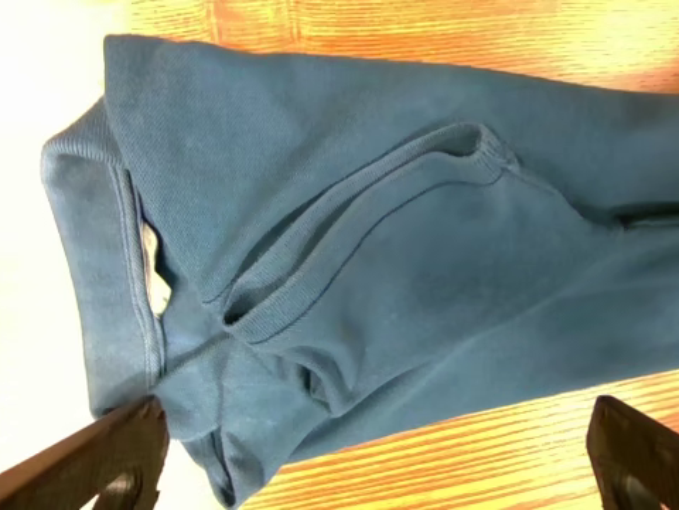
Question: how much do we shift the wrist sideways to center the fingers on the collar @ (113,269)
Give it in mm.
Answer: 131 millimetres left, approximately.

Question: I need to point straight at the ribbed sleeve cuff @ (480,148). How much left/right, how much up/down? Give it in mm.
Answer: Roughly 50 millimetres right and 19 millimetres up.

Question: Sideways adjustment for the shirt @ (423,241)? Give it in mm.
Answer: 23 millimetres right, roughly.

Question: How deep is the ribbed sleeve cuff @ (480,148) relative to the fingertips, in the gripper's pointing direction? Give it in mm.
Answer: The ribbed sleeve cuff @ (480,148): 161 millimetres.

Question: Along the approach direction, how far is the shirt @ (423,241) past the fingertips? Give it in mm.
Answer: Roughly 155 millimetres ahead of the tips.

